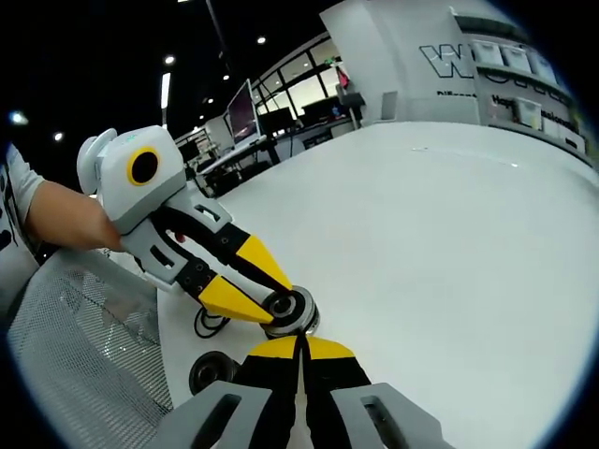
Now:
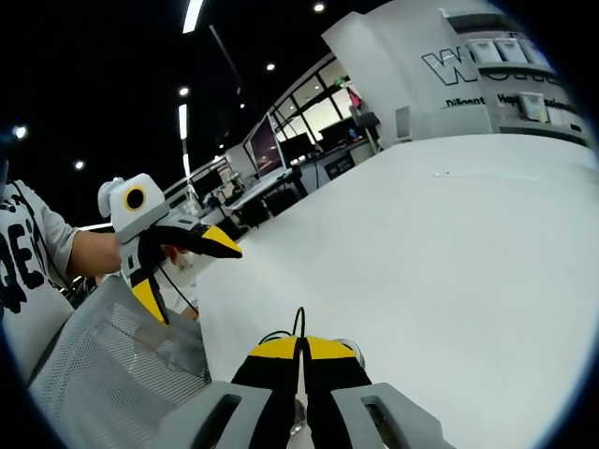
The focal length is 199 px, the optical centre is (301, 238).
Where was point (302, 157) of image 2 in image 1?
[282, 131]
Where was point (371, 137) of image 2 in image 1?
[354, 116]
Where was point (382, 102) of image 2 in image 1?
[370, 84]
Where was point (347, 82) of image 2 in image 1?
[338, 62]
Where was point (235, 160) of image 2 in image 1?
[214, 131]
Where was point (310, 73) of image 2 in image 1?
[301, 50]
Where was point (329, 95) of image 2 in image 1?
[317, 73]
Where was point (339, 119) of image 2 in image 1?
[324, 97]
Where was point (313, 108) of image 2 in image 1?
[299, 85]
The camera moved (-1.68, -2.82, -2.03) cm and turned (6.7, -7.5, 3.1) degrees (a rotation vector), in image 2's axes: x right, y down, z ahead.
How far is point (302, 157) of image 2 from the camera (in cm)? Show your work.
Match in image 1: (282, 131)
Lens distortion: too large to triangulate
Depth ≈ 252.7 cm
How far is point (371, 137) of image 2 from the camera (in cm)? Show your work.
Match in image 1: (354, 116)
Lens distortion: too large to triangulate
Depth ≈ 209.5 cm
